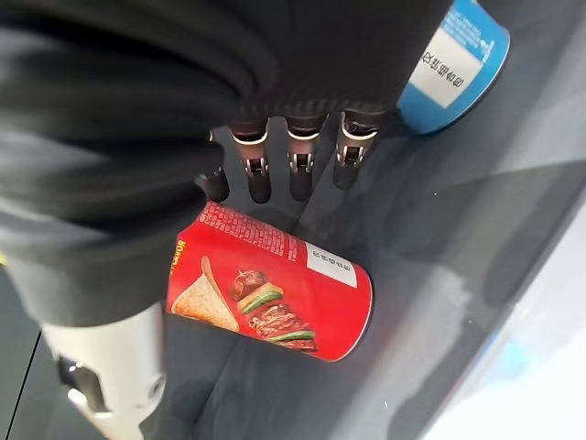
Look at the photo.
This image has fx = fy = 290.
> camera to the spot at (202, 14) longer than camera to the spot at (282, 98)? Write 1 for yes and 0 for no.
0
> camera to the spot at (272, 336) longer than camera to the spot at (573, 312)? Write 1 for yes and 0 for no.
1
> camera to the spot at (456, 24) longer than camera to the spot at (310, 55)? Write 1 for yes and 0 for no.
1
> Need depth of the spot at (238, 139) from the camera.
~0.120 metres
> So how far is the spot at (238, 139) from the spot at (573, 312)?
~0.118 metres
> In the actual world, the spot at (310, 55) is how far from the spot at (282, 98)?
~0.012 metres
